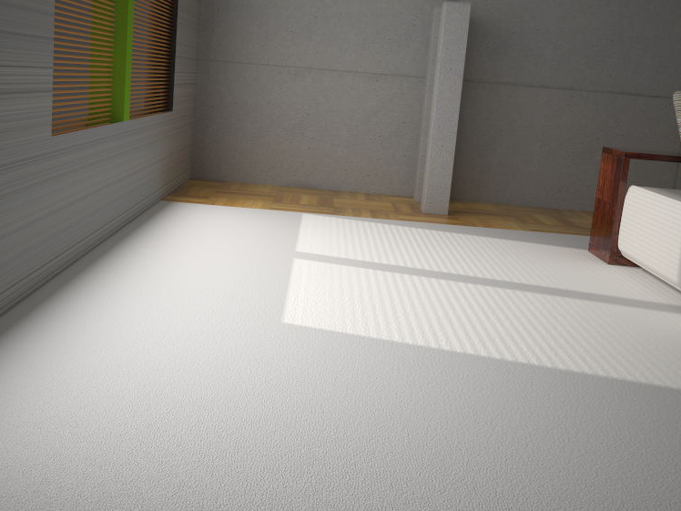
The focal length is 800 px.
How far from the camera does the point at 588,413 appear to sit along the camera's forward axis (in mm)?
2712

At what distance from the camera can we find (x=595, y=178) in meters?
7.46

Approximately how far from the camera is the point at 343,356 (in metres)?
3.03

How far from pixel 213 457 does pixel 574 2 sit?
6176mm

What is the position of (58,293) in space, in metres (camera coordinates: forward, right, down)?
(3.47, -1.23, 0.17)

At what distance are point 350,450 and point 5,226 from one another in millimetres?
1663

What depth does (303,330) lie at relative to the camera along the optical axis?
10.8 ft

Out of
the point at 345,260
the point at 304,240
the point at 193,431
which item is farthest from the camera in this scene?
the point at 304,240

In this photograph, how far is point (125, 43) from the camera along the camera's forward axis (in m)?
4.61

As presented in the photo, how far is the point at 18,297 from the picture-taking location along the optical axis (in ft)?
10.7

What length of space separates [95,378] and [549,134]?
5.68 metres

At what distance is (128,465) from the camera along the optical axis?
207 cm

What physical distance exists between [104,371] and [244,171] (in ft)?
16.0

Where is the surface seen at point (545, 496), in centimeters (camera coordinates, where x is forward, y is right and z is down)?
(213, 53, 62)

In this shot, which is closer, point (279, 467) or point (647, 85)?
point (279, 467)

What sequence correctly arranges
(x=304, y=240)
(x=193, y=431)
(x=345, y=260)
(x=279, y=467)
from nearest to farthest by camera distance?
(x=279, y=467) < (x=193, y=431) < (x=345, y=260) < (x=304, y=240)

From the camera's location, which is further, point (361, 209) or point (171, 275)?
point (361, 209)

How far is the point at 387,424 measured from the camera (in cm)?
247

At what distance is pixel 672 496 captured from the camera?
7.21 feet

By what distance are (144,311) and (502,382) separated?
147 cm

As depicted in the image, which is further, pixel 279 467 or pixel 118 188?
pixel 118 188

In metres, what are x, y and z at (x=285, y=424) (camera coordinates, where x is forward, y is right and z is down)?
(2.40, -0.16, 0.50)

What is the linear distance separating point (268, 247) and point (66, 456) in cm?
277
